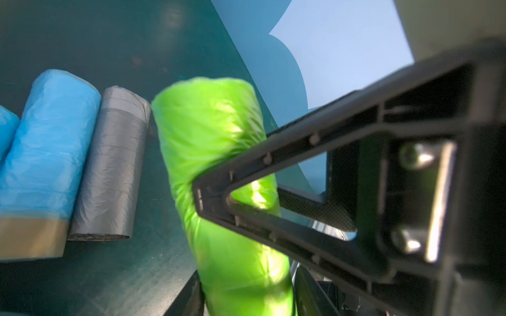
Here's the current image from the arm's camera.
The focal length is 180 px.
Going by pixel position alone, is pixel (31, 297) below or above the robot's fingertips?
below

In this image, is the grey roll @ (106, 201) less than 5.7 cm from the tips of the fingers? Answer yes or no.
no

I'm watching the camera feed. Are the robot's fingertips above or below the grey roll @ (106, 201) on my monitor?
below

